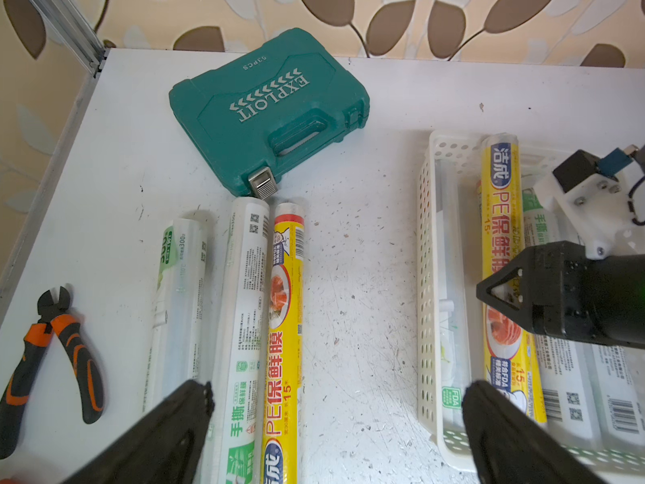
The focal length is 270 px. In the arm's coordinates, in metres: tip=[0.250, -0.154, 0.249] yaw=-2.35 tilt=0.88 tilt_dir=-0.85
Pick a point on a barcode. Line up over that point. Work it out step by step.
Barcode: at (621, 407)
Spot straight below the gripper: (320, 373)
Error right in the image ≈ 0.311 m
Error up in the image ≈ -0.032 m
Image right, in the arm's axes = (cos(yaw), sin(yaw)) = (cos(-2.35), sin(-2.35)) = (-0.703, -0.711)
Image up, in the arm's axes = (-sin(yaw), cos(yaw)) = (0.711, -0.703)
Move = error right × image right + error up × image up = 0.311 × (-0.703, -0.711) + (-0.032) × (0.711, -0.703) = (-0.241, -0.199) m
Goal = tip + move = (0.250, -0.154) + (-0.241, -0.199) = (0.009, -0.353) m
Distance to move = √((-0.241)² + (-0.199)²) = 0.313 m
Lined up to begin with (within 0.02 m)? 0.313 ≥ 0.02, so no
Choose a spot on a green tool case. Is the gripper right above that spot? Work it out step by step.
Green tool case: at (261, 111)
Spot straight below the gripper: (320, 373)
Error right in the image ≈ -0.090 m
Error up in the image ≈ 0.315 m
Image right, in the arm's axes = (cos(yaw), sin(yaw)) = (cos(-2.35), sin(-2.35)) = (-0.703, -0.711)
Image up, in the arm's axes = (-sin(yaw), cos(yaw)) = (0.711, -0.703)
Move = error right × image right + error up × image up = -0.090 × (-0.703, -0.711) + 0.315 × (0.711, -0.703) = (0.287, -0.157) m
Goal = tip + move = (0.250, -0.154) + (0.287, -0.157) = (0.537, -0.311) m
Distance to move = √(0.287² + (-0.157)²) = 0.327 m
Lined up (within 0.02 m)? 0.327 ≥ 0.02, so no
